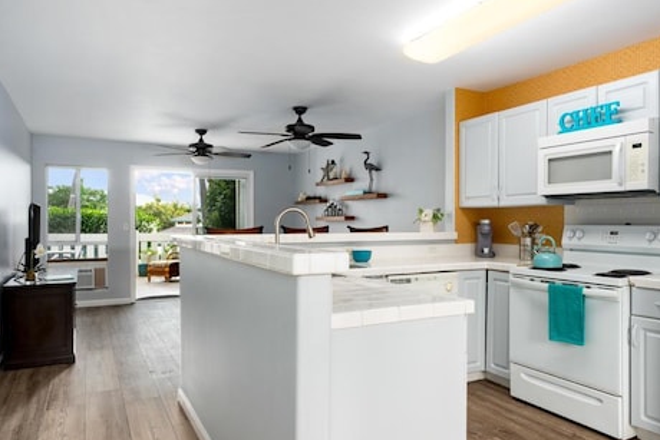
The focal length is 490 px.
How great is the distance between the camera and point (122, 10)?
2974 millimetres

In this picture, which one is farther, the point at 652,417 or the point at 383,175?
the point at 383,175

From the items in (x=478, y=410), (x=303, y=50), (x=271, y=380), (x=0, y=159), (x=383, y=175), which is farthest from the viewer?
(x=383, y=175)

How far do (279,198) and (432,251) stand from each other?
4.93 m

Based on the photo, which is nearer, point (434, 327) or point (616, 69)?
point (434, 327)

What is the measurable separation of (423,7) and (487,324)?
89.0 inches

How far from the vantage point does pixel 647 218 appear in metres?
3.14

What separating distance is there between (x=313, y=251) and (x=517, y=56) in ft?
9.51

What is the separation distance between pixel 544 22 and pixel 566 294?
5.49 ft

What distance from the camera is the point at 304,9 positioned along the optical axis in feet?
9.59

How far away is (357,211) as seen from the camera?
22.5 feet

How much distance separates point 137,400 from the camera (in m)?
3.34

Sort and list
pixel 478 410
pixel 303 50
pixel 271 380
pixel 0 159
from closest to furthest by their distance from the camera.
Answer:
pixel 271 380, pixel 478 410, pixel 303 50, pixel 0 159

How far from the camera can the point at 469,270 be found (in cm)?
363

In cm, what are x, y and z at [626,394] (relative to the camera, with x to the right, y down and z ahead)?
(163, 96, 260)

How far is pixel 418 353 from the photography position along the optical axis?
166cm

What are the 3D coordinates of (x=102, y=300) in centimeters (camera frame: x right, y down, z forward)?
(-331, 118, 736)

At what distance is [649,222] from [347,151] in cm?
454

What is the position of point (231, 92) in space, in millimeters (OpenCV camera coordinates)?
(-936, -1223, 4822)

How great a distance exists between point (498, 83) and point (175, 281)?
7.09m

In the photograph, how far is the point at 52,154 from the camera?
23.6 feet

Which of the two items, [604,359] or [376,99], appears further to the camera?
[376,99]

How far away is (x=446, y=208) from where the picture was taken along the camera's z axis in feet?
14.8
